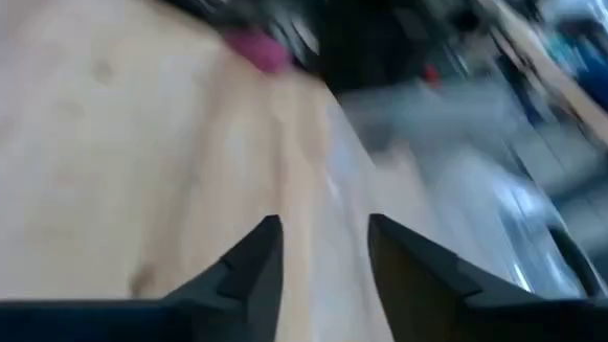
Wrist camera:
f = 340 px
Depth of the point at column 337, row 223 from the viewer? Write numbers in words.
four hundred forty-eight millimetres
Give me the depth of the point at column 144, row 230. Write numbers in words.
three hundred millimetres
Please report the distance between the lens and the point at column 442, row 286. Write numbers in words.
sixty-four millimetres
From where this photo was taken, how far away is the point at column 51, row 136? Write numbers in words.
three hundred one millimetres
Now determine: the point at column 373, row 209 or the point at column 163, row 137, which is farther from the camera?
the point at column 373, row 209
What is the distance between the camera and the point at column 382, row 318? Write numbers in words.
three hundred ninety-five millimetres
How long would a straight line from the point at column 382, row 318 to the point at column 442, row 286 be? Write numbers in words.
three hundred sixty-nine millimetres
